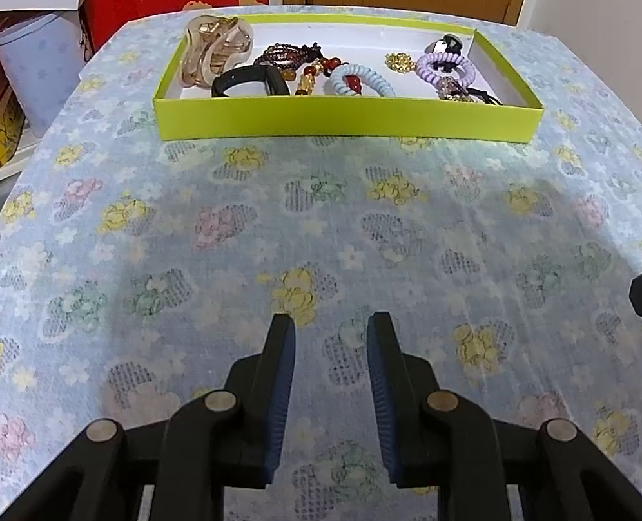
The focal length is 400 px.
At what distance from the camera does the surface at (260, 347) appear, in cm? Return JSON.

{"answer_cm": 17.2}

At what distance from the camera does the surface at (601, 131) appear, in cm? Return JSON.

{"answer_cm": 29.8}

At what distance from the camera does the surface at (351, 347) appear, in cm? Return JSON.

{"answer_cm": 17.4}

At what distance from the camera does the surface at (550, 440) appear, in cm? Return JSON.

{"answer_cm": 6.3}

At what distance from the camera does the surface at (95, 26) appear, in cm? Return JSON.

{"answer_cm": 59.9}

